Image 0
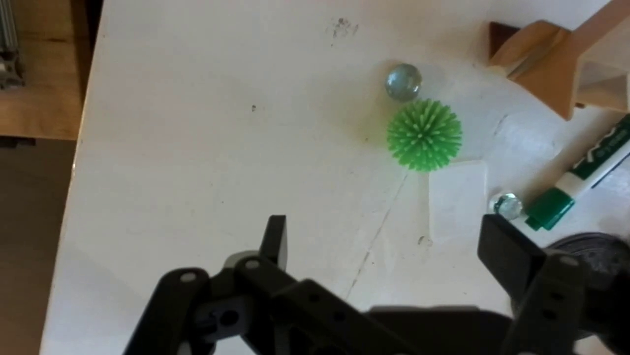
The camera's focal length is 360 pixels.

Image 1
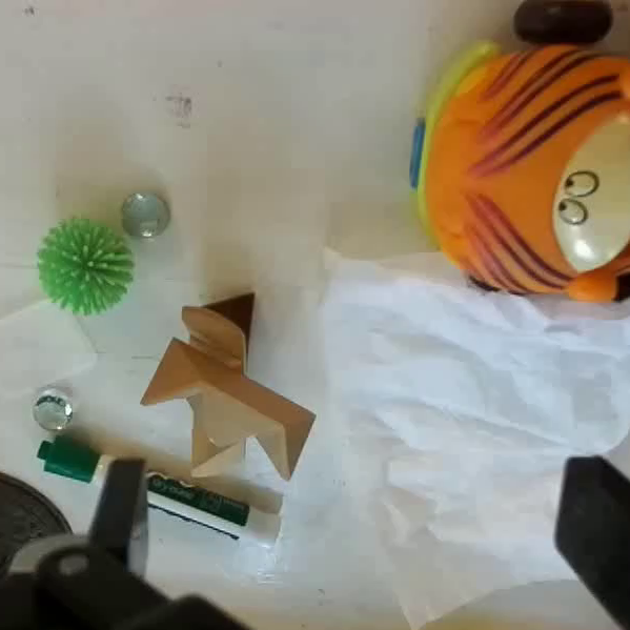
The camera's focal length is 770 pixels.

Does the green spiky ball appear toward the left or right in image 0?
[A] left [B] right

B

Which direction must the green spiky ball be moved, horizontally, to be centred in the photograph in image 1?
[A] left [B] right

B

